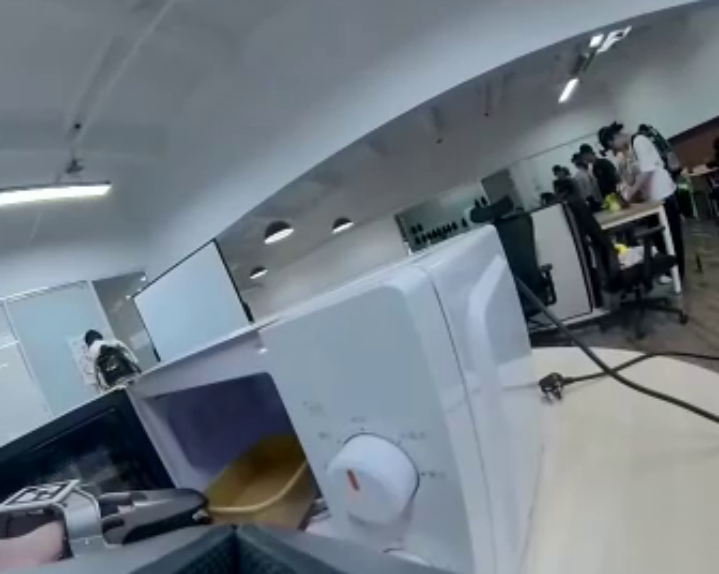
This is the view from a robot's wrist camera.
[INFO] range to the control dial at pixel <369, 476>: 0.12 m
[INFO] the point at <388, 414> camera depth: 0.13 m
[INFO] the point at <360, 118> distance to camera: 3.01 m
